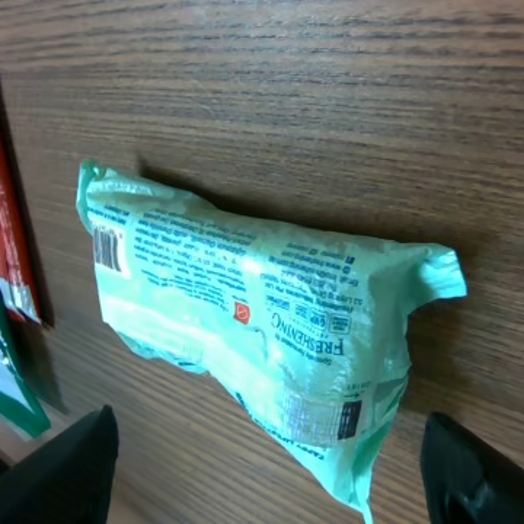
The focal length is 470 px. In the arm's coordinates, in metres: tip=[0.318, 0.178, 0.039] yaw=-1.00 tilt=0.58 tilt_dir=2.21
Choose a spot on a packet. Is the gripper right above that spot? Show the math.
Packet: at (268, 303)
Going straight down, the gripper lands at: (308, 386)
Offset right in the image ≈ -0.014 m
Offset up in the image ≈ 0.016 m
Image right, in the arm's axes = (cos(yaw), sin(yaw)) = (cos(-1.00), sin(-1.00)) = (0.540, -0.841)
Image up, in the arm's axes = (-sin(yaw), cos(yaw)) = (0.841, 0.540)
Move = offset right × image right + offset up × image up = -0.014 × (0.540, -0.841) + 0.016 × (0.841, 0.540) = (0.006, 0.020) m
Target = tip + move = (0.318, 0.178) + (0.006, 0.020) = (0.324, 0.198) m
Distance to move = √(0.006² + 0.020²) = 0.021 m
Lined up (within 0.02 m)? 0.021 ≥ 0.02, so no
